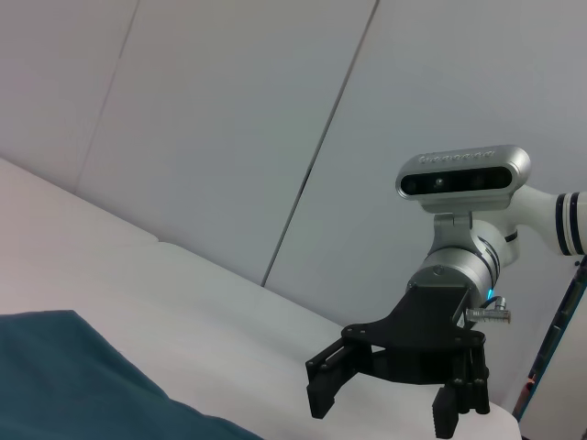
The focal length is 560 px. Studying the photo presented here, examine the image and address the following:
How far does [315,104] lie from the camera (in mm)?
866

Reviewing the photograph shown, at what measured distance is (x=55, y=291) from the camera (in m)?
0.573

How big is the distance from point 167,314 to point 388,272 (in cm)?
36.5

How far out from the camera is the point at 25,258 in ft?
2.061

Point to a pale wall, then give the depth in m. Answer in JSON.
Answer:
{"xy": [230, 110], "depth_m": 0.905}

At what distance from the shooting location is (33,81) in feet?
3.282

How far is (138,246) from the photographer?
841 mm

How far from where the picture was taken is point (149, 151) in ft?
3.111

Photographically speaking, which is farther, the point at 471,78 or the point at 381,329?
the point at 471,78

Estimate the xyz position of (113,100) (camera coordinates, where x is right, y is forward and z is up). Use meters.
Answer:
(-0.297, 0.961, 0.211)

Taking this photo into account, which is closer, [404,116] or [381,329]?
[381,329]

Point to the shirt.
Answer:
(74,386)

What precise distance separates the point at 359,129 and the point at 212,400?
50.0 cm

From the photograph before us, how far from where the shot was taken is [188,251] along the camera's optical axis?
0.923 m

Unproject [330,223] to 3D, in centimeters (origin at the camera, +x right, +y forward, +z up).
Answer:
(6.8, 87.1, 0.1)

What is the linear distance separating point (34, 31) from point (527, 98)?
82.3cm

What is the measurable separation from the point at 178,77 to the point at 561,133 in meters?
0.588

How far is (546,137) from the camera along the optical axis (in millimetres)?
780

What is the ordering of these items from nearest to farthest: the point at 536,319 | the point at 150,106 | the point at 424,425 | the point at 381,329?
the point at 381,329, the point at 424,425, the point at 536,319, the point at 150,106
